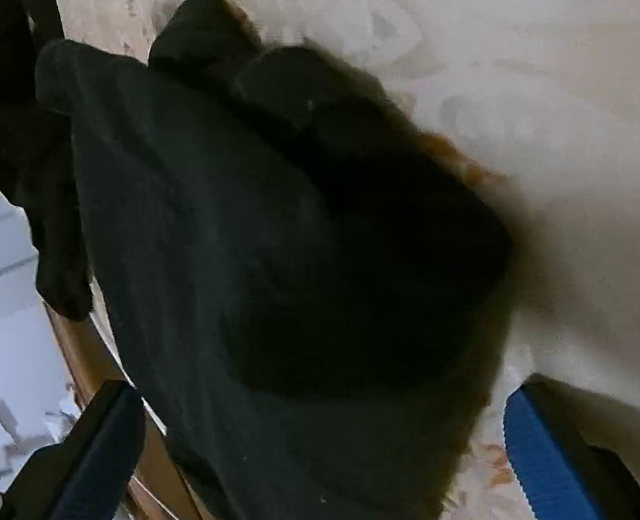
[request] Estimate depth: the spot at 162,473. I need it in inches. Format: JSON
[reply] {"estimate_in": 25.9}
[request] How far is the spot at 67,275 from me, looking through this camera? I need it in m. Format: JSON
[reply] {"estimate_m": 0.587}
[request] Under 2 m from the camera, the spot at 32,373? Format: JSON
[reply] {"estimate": true}
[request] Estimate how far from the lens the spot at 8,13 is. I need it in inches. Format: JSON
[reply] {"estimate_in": 19.7}
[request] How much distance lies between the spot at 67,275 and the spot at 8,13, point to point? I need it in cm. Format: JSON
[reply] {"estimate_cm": 29.4}
